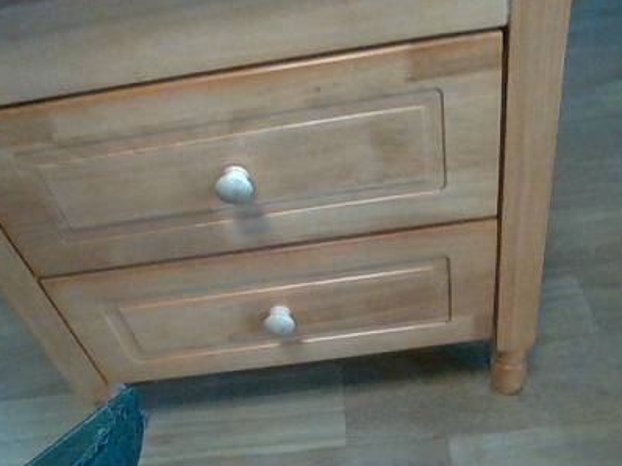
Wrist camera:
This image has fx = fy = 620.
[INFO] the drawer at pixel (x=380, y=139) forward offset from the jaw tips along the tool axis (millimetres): 336
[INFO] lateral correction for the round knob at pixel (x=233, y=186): left
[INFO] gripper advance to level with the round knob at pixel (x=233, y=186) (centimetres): 32
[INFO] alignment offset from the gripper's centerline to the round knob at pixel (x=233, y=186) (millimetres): 78 to the left and 97 down
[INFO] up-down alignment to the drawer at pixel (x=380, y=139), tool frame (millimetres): 69 down
